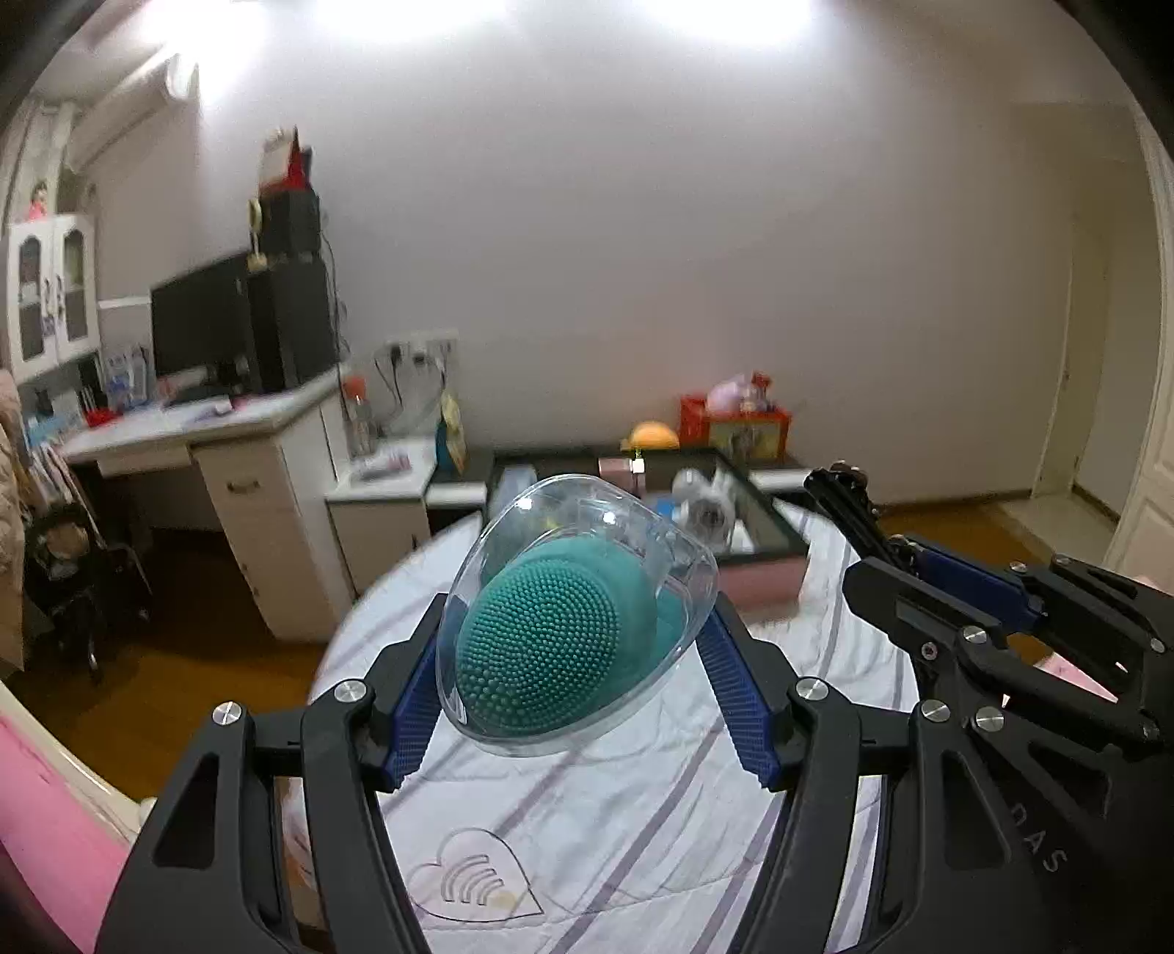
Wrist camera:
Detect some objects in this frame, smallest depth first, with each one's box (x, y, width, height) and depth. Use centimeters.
teal silicone face brush: [456, 535, 204, 200], 8.9 cm
white desk: [61, 371, 293, 270], 90.5 cm
black computer tower: [245, 256, 93, 137], 101.1 cm
orange ball: [624, 420, 56, 30], 124.9 cm
plastic bottle: [342, 375, 34, 84], 129.9 cm
red box: [679, 395, 112, 66], 134.1 cm

